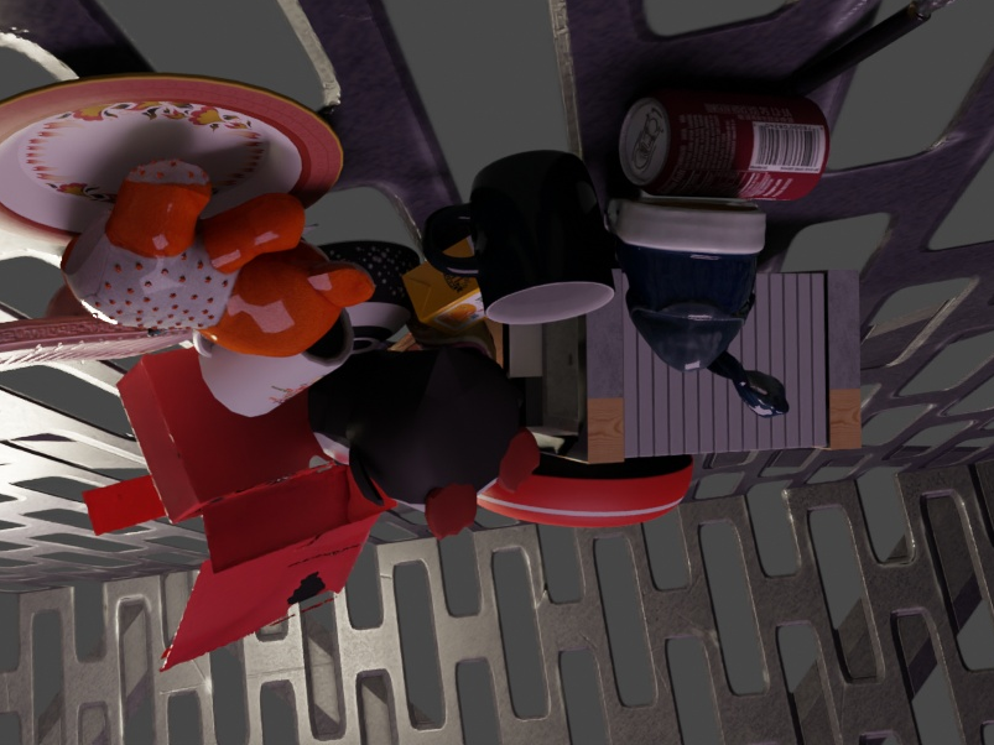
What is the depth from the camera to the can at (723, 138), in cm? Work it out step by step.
Edge pixels: (618, 141), (828, 150)
True size parallel to the image plane ≈ 12.6 cm
Apparent size = √((828 - 618)² + (150 - 141)²) = 210 px
Focal length ≈ 1140 px
Depth = focal length × true size / apparent size = 1140 × 12.6 / 210 = 68.4 cm
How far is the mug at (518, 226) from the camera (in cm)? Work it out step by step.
Edge pixels: (421, 242), (612, 242)
True size parallel to the image plane ≈ 12.5 cm
Apparent size = 612 - 421 = 191 px
Depth = focal length × true size / apparent size = 1140 × 12.5 / 191 = 74.6 cm
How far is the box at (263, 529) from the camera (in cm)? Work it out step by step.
Edge pixels: (151, 354), (278, 624)
True size parallel to the image plane ≈ 25.3 cm
Apparent size = √((278 - 151)² + (624 - 354)²) = 298 px
Depth = focal length × true size / apparent size = 1140 × 25.3 / 298 = 96.8 cm
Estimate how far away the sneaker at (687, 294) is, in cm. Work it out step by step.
Edge pixels: (754, 206), (754, 414)
True size parallel to the image plane ≈ 13.5 cm
Apparent size = 414 - 206 = 208 px
Depth = focal length × true size / apparent size = 1140 × 13.5 / 208 = 74.0 cm
